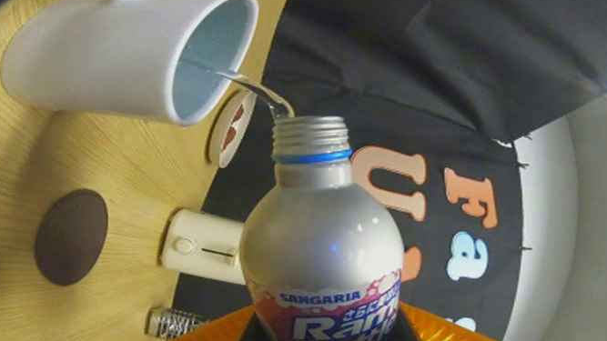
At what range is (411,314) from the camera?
11.1 cm

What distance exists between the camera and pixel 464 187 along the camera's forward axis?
38.32 inches

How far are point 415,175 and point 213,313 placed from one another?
799mm

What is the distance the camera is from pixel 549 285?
101.2 centimetres

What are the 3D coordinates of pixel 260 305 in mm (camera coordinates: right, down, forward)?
(-17, 58, 101)

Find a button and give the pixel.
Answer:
[183, 244]

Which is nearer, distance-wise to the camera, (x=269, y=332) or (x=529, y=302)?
(x=269, y=332)

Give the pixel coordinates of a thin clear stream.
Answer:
(255, 85)

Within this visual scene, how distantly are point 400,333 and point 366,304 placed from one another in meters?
0.038

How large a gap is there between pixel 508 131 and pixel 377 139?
0.585 metres

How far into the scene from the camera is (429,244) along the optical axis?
87.5 centimetres

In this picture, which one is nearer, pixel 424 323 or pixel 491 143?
pixel 424 323

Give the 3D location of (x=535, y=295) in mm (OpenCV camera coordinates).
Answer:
(1118, 654, 987)

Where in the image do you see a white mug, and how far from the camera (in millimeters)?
[127,49], 74 millimeters

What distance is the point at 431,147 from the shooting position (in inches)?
39.19

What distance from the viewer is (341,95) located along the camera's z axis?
974mm

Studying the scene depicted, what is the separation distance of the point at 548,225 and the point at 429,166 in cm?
85.2

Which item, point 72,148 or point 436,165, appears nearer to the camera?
point 72,148

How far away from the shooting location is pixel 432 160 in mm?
980

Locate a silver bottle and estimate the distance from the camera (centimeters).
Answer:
[321, 244], 8.9 centimeters

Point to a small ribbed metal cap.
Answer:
[175, 323]

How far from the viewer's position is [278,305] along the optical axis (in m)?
0.094

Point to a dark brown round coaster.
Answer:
(70, 236)
